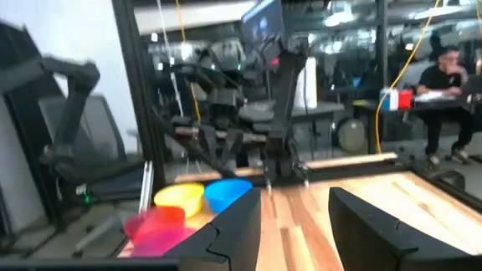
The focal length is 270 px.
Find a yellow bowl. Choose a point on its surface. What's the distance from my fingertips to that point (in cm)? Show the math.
Where the fingertips would meet: pixel (299, 198), depth: about 10.9 cm
Yellow bowl: pixel (181, 196), depth: about 70.7 cm
Forward = object depth - fingertip depth = 70.7 - 10.9 = 59.8 cm
Right of the fingertips: about -24.9 cm
Down from the fingertips: about 9.7 cm
Total distance = sqrt(forward^2 + right^2 + down^2) = sqrt(59.8^2 + (-24.9)^2 + 9.7^2) = 65.5 cm
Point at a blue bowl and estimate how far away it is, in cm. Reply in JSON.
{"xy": [223, 191], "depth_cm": 72.6}
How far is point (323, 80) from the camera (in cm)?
331.1
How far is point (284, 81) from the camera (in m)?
0.758
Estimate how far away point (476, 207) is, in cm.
58.3
